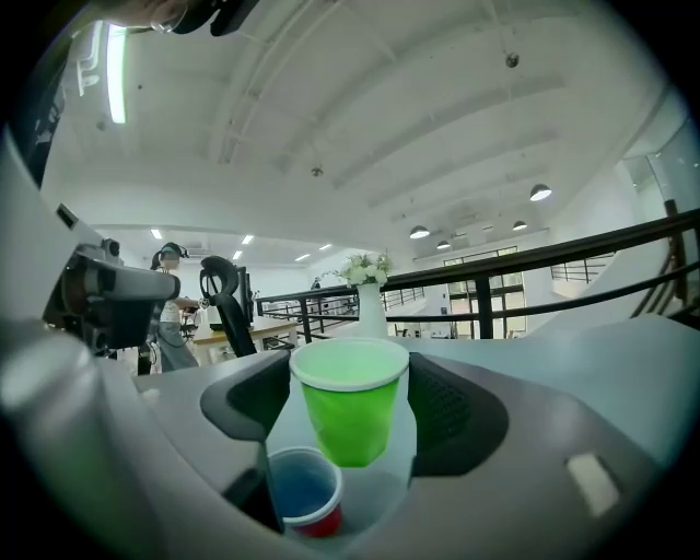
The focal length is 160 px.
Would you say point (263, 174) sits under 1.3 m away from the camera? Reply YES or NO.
NO
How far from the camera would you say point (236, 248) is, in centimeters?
552.7 cm
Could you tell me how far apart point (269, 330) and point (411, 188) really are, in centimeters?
470.9 cm
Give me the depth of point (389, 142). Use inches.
113.0 in
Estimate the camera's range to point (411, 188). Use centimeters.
418.3 cm
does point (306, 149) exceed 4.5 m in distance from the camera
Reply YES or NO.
NO
